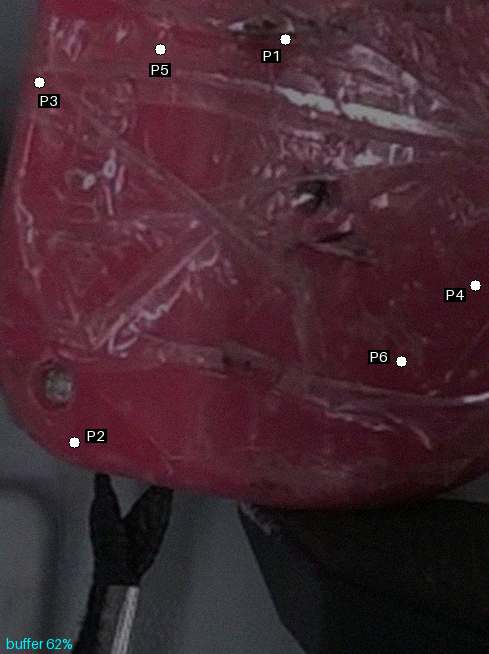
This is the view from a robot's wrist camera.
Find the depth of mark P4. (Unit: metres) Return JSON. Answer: {"estimate_m": 0.084}
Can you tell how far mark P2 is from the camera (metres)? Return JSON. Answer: {"estimate_m": 0.089}
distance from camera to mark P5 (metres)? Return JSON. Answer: {"estimate_m": 0.087}
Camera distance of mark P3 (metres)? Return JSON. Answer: {"estimate_m": 0.089}
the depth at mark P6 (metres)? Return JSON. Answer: {"estimate_m": 0.084}
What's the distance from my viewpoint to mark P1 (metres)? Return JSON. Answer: {"estimate_m": 0.086}
